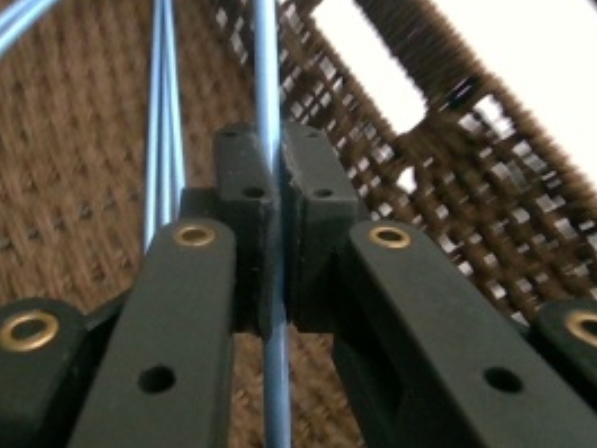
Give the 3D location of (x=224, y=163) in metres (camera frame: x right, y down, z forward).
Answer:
(-0.015, -0.012, 0.098)

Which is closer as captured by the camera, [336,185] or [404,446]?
[404,446]

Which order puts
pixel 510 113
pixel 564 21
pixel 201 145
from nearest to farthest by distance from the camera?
pixel 510 113, pixel 201 145, pixel 564 21

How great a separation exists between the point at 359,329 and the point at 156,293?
0.121 ft

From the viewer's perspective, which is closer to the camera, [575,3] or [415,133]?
[415,133]

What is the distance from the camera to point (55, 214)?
0.197 meters

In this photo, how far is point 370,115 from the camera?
238mm

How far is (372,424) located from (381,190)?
0.577 ft

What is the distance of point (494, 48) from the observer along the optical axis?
465 millimetres

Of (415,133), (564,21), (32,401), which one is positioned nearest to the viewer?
(32,401)

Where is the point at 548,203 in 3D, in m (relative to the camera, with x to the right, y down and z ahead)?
(0.094, -0.008, 0.201)

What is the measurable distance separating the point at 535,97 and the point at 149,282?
1.547 ft

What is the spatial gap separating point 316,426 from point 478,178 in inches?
4.99

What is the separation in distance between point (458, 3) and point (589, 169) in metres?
0.188

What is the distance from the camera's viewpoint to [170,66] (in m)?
0.252

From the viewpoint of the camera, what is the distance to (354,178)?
0.251 m

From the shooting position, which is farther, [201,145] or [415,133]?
[201,145]

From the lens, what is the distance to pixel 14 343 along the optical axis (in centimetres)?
5.6

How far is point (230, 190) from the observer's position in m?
0.089

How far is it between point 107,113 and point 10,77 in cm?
4.7

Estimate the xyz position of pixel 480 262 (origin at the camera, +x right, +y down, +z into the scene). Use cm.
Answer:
(7.7, 1.6, 22.4)

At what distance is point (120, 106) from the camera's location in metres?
0.233

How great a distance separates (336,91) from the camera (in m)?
0.244
